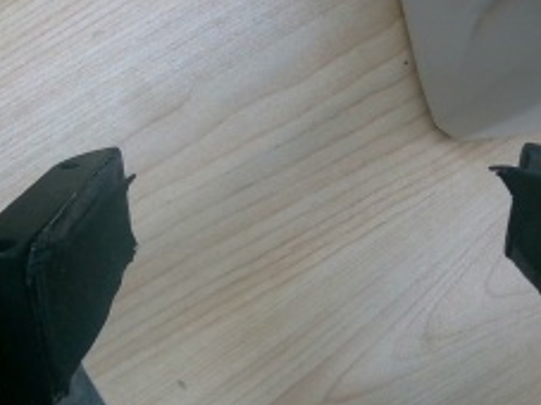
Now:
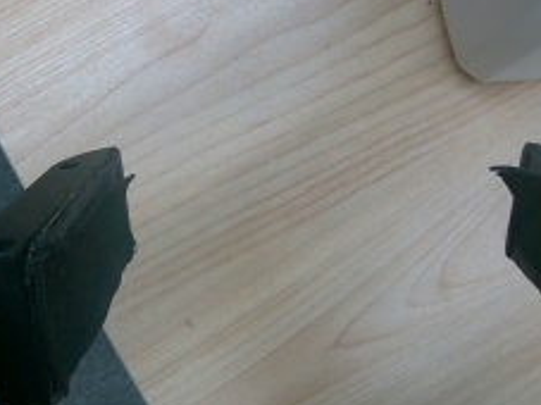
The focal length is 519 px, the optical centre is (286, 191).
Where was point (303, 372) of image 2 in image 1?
out of view
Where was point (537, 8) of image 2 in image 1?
[503, 86]
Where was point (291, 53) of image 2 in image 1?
[274, 116]
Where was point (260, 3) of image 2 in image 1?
[242, 68]
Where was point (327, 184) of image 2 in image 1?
[312, 243]
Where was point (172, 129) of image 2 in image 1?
[160, 195]
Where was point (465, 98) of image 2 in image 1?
[444, 154]
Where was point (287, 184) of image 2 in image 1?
[273, 244]
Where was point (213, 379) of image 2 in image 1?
out of view
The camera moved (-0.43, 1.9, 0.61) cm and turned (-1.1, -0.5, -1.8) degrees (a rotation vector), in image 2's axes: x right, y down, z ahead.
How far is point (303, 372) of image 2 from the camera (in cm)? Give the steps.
Same point in image 1: out of view, so can't triangulate
Depth by eye ≈ 18.8 cm
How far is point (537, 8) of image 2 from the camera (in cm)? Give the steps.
Same point in image 1: (503, 86)
Lens distortion: small
Corrected for the turn = (503, 86) rotated by (1.1, 0.5, 1.8) degrees = (513, 82)
Parallax in y = 82 - 8 = 74 px
Pixels from centre = 82 - 191 = -109 px
Depth = (focal length * move down - pixels from centre * move ahead) / parallax = (519 * 1.9 - (-109) * 0.61) / 74 = (986.1 - (-66.49)) / 74 = 1052.59 / 74 = 14.2 cm
